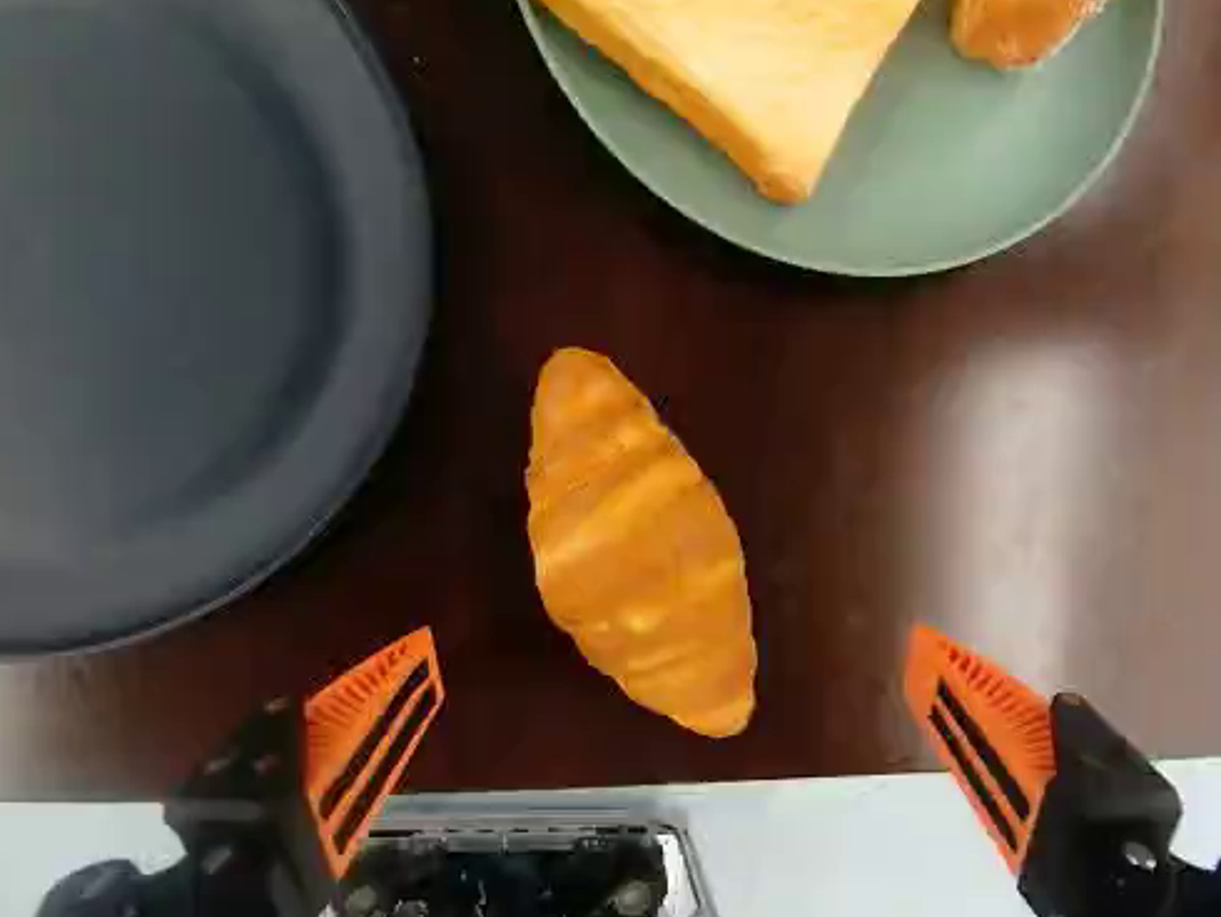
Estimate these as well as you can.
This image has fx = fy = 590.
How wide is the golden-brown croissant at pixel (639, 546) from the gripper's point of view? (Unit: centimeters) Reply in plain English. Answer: In reality, the golden-brown croissant at pixel (639, 546) is 6.7 centimeters wide.
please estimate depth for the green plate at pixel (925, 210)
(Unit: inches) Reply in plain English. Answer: The range from the camera to the green plate at pixel (925, 210) is 9.0 inches.
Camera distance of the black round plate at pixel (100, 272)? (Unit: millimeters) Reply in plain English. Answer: From the lens, the black round plate at pixel (100, 272) is about 187 millimeters away.
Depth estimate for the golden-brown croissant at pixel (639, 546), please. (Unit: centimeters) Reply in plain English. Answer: The range from the camera to the golden-brown croissant at pixel (639, 546) is 18.0 centimeters.
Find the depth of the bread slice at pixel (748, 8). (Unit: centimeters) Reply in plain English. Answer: The z-distance from the camera to the bread slice at pixel (748, 8) is 19.2 centimeters.
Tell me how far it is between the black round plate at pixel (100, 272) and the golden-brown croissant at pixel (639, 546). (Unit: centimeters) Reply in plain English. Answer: The actual distance between the black round plate at pixel (100, 272) and the golden-brown croissant at pixel (639, 546) is close to 19.6 centimeters.
